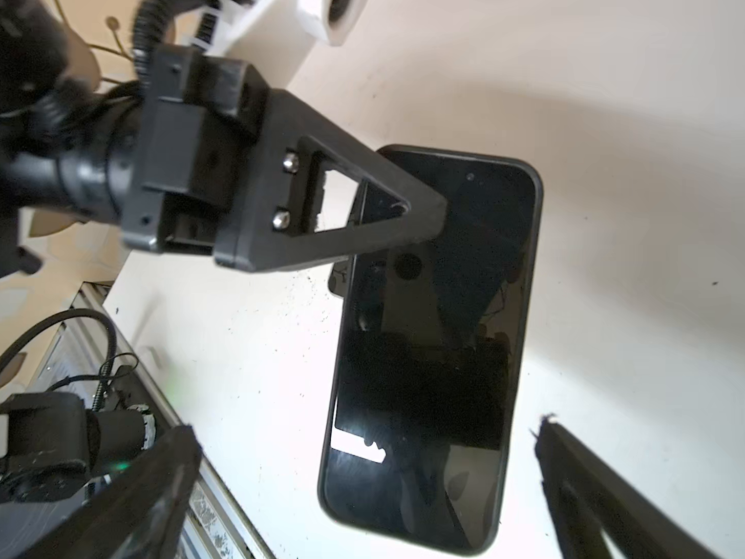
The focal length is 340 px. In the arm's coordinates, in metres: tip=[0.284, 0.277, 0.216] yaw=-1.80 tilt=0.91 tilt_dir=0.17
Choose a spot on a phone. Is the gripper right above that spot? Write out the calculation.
Phone: at (427, 371)
Going straight down, the gripper lands at: (421, 425)
Gap right in the image ~ 0.005 m
Gap up in the image ~ 0.020 m
Image right, in the arm's axes = (cos(yaw), sin(yaw)) = (cos(-1.80), sin(-1.80)) = (-0.227, -0.974)
Image up, in the arm's axes = (-sin(yaw), cos(yaw)) = (0.974, -0.227)
Move = gap right * image right + gap up * image up = 0.005 * (-0.227, -0.974) + 0.020 * (0.974, -0.227) = (0.018, -0.009) m
Target = tip + move = (0.284, 0.277) + (0.018, -0.009) = (0.302, 0.268) m
Length of the move = sqrt(0.018**2 + (-0.009)**2) = 0.02012 m
Lined up (within 0.02 m)? 0.02012 >= 0.02, so no
